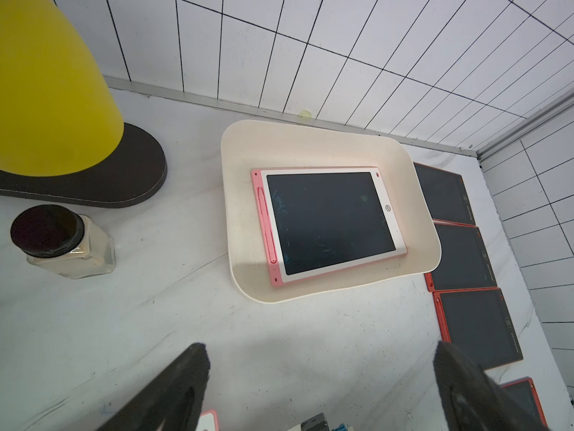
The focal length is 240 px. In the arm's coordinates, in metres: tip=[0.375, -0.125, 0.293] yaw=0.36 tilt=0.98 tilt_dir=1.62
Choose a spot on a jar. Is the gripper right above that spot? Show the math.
Jar: pixel (60, 242)
Spot straight below the gripper: (228, 343)
Error right in the image ≈ -0.163 m
Error up in the image ≈ 0.076 m
Image right, in the arm's axes = (cos(yaw), sin(yaw)) = (cos(0.36), sin(0.36)) = (0.936, 0.352)
Image up, in the arm's axes = (-sin(yaw), cos(yaw)) = (-0.352, 0.936)
Move = error right * image right + error up * image up = -0.163 * (0.936, 0.352) + 0.076 * (-0.352, 0.936) = (-0.179, 0.014) m
Goal = tip + move = (0.375, -0.125) + (-0.179, 0.014) = (0.196, -0.111) m
Length of the move = sqrt((-0.179)^2 + 0.014^2) = 0.180 m
Lined up (within 0.02 m)? 0.180 >= 0.02, so no
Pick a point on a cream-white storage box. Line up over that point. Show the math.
Cream-white storage box: pixel (317, 138)
Spot straight below the gripper: (228, 343)
Error right in the image ≈ 0.102 m
Error up in the image ≈ 0.308 m
Image right, in the arm's axes = (cos(yaw), sin(yaw)) = (cos(0.36), sin(0.36)) = (0.936, 0.352)
Image up, in the arm's axes = (-sin(yaw), cos(yaw)) = (-0.352, 0.936)
Move = error right * image right + error up * image up = 0.102 * (0.936, 0.352) + 0.308 * (-0.352, 0.936) = (-0.013, 0.324) m
Goal = tip + move = (0.375, -0.125) + (-0.013, 0.324) = (0.362, 0.199) m
Length of the move = sqrt((-0.013)^2 + 0.324^2) = 0.324 m
Lined up before the move (within 0.02 m)? 0.324 >= 0.02, so no
